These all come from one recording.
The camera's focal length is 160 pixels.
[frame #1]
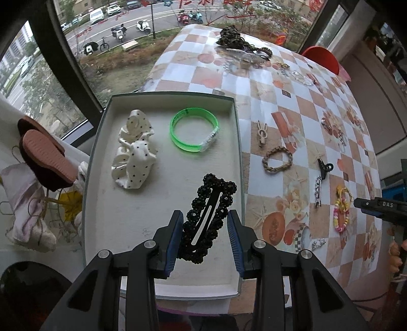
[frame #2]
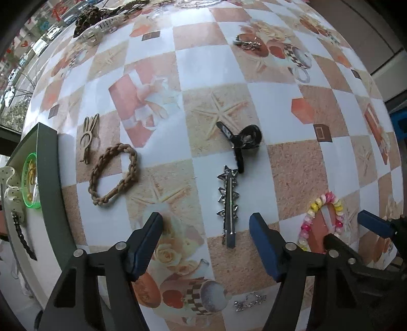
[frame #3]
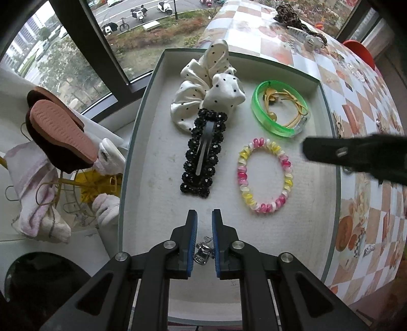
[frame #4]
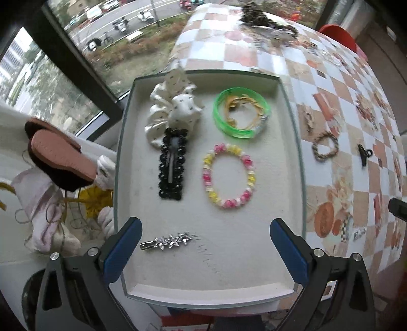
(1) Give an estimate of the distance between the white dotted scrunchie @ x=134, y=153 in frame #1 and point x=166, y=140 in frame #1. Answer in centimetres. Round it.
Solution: Roughly 7 cm
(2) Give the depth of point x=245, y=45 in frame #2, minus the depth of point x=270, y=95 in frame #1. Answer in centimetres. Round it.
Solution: -16 cm
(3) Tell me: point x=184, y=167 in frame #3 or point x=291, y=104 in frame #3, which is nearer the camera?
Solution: Point x=184, y=167 in frame #3
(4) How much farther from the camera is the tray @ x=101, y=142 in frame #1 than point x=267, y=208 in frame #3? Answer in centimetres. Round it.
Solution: 6 cm
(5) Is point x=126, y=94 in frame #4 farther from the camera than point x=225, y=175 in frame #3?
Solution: Yes
